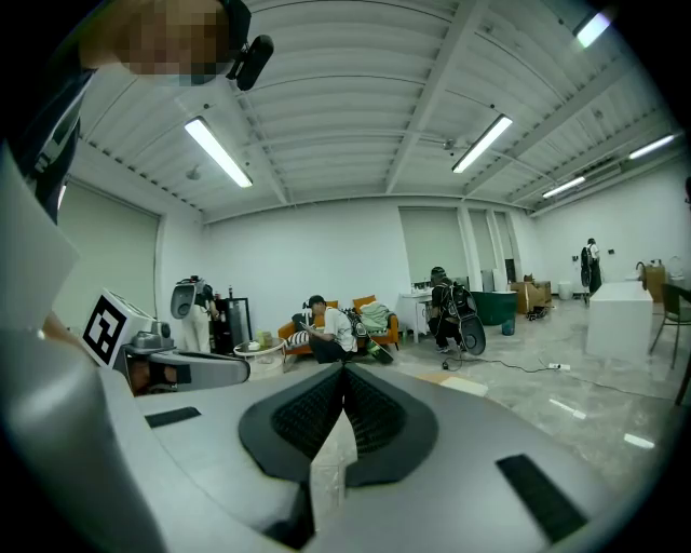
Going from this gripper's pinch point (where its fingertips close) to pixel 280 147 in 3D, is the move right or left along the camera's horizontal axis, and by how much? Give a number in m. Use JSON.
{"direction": "left", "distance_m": 0.829}

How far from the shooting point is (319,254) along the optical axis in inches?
110.34

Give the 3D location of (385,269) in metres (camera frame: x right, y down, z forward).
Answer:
(0.691, -0.197, 2.829)

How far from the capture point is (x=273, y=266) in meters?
2.77

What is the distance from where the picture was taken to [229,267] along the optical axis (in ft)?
8.97

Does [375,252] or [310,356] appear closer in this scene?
[310,356]

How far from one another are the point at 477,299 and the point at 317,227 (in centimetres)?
316.4

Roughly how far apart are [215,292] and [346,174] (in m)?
3.23

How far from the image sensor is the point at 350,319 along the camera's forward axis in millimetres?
1802

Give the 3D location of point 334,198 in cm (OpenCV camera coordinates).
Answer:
(-22.1, -146.1, 271.2)

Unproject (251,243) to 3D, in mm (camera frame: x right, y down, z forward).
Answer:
(-1788, -695, 2773)

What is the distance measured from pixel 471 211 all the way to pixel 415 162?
2.23m

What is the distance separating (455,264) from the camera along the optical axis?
311.9 cm

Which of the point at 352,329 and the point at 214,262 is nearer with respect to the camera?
the point at 352,329

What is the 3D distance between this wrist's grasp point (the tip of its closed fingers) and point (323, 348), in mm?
1780

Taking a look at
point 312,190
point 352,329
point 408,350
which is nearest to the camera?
point 352,329

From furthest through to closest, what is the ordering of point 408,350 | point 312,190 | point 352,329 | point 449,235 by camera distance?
1. point 449,235
2. point 312,190
3. point 408,350
4. point 352,329

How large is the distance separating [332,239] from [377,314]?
1502 mm

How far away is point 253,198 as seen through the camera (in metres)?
2.60

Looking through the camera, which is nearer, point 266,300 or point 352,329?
point 352,329

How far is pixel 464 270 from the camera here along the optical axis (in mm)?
3124

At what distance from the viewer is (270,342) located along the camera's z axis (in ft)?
5.72

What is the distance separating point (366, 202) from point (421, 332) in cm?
243.9

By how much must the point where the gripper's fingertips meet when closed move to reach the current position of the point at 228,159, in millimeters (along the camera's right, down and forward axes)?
(-1251, -1345, 1168)

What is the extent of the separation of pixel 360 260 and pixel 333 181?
1457 mm

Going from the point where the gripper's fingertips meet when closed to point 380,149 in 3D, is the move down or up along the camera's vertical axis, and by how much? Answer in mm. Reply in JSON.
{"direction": "up", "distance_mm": 1872}

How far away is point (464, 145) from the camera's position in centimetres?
145.8
